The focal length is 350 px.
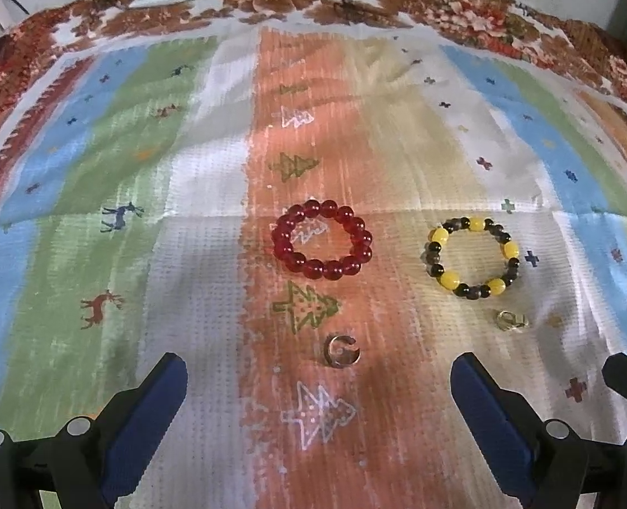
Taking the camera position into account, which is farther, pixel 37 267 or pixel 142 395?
pixel 37 267

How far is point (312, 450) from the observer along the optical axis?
0.537ft

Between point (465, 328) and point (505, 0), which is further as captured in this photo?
point (505, 0)

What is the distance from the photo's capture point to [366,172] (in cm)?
29.0

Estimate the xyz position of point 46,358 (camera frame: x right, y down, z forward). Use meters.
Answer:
(-0.180, 0.068, 0.171)

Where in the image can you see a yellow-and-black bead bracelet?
[474,257]

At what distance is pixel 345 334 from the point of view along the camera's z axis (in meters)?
0.206

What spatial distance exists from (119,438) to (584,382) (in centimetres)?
28.3

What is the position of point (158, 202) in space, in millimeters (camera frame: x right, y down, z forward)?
(-124, -42, 254)

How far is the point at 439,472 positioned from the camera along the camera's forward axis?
0.157 metres

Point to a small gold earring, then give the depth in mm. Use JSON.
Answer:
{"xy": [512, 321], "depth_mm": 216}

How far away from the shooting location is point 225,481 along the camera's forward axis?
146 mm

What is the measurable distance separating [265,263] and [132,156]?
0.180 m

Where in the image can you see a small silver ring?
(342, 350)

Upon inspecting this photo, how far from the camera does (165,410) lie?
9.2 cm

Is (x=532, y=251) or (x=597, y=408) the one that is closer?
(x=597, y=408)

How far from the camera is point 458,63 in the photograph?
47.2cm

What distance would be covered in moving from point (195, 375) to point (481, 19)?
90.7 centimetres

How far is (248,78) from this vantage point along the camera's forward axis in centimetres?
37.4

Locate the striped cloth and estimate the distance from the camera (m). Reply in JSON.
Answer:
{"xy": [88, 208], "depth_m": 0.245}

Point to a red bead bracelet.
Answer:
(322, 247)

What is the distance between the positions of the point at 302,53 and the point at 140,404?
469mm
